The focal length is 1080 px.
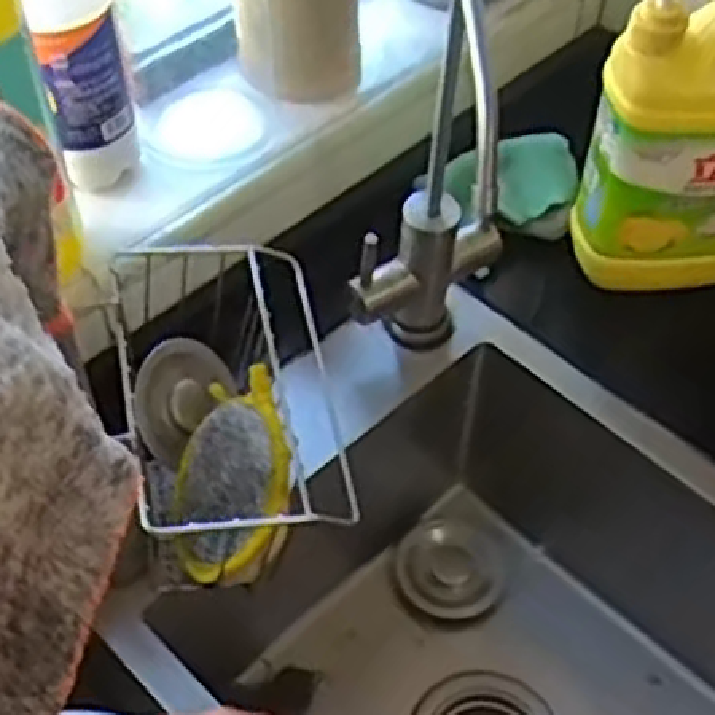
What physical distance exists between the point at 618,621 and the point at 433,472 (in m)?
0.183

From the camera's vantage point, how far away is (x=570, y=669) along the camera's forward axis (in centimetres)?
80.0

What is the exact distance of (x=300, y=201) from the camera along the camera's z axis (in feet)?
2.528

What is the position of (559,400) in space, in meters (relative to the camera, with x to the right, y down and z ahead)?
(0.135, 0.030, 0.733)

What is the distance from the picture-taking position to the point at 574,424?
28.62 inches

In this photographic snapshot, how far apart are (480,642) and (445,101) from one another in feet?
1.341

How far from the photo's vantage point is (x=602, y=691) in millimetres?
790

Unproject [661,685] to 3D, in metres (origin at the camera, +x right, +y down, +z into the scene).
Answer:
(0.218, 0.237, 0.781)

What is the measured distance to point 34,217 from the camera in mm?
391

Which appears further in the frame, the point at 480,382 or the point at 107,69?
the point at 480,382

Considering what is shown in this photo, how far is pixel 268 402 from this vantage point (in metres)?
0.618

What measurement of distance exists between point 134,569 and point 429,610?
0.914 feet

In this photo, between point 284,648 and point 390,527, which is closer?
point 284,648

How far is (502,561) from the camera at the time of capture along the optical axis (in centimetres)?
83.4

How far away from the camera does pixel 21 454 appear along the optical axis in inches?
12.35

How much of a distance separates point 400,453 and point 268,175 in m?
0.259

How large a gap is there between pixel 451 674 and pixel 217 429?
0.302 m

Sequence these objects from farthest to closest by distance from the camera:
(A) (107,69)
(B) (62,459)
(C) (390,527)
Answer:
(C) (390,527) → (A) (107,69) → (B) (62,459)

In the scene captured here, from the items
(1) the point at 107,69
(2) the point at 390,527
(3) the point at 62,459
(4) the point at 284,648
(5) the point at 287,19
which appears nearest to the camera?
(3) the point at 62,459

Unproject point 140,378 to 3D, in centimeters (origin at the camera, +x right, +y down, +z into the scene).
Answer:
(-13.0, 1.3, 64.3)

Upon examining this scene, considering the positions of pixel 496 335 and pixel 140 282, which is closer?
pixel 140 282

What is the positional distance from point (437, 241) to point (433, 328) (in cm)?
9.1

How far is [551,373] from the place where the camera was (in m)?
0.739
